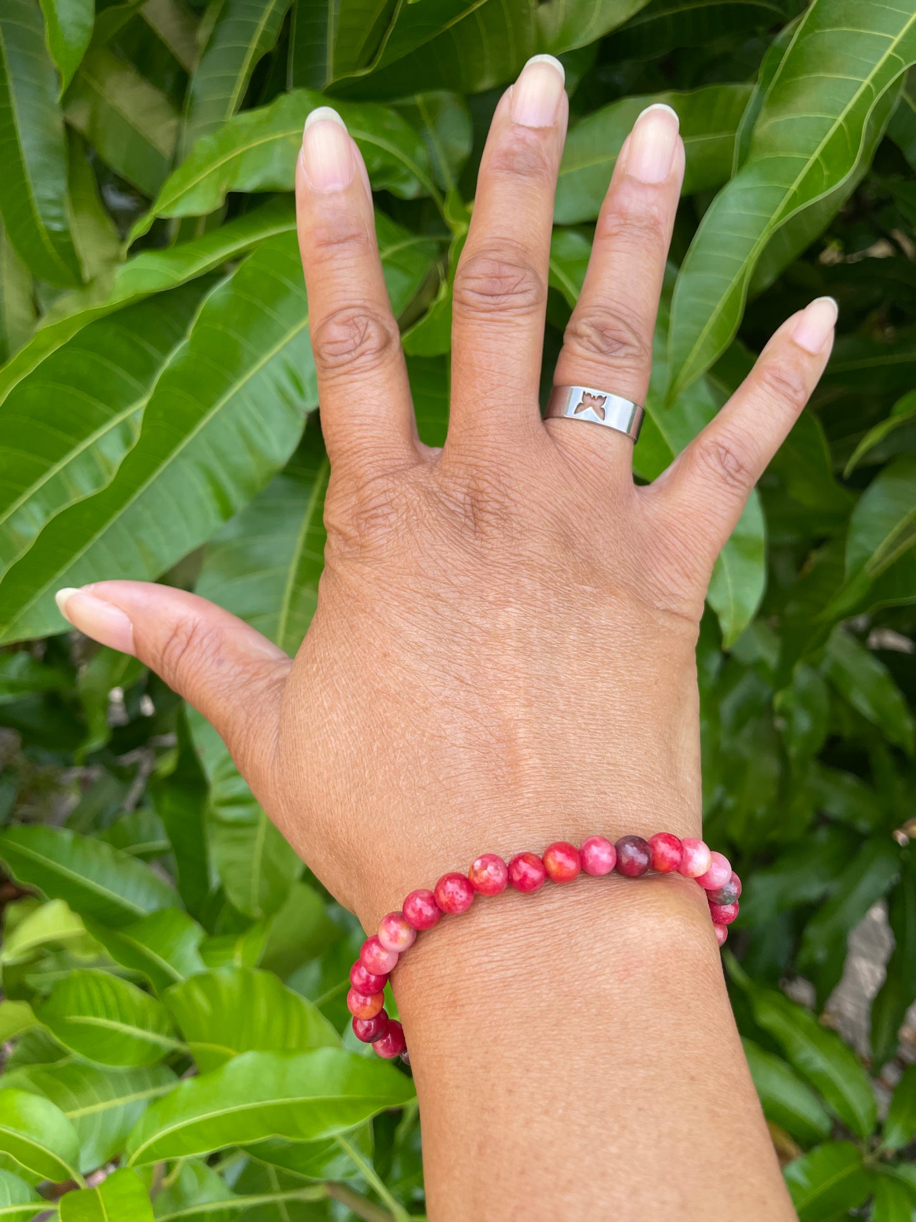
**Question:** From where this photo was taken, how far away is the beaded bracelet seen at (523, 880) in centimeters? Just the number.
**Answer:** 19.5

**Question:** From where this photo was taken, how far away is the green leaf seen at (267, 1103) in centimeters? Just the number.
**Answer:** 24.6

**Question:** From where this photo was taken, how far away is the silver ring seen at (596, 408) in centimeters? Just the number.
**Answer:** 23.8

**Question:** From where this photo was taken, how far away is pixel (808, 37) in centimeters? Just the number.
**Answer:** 23.2

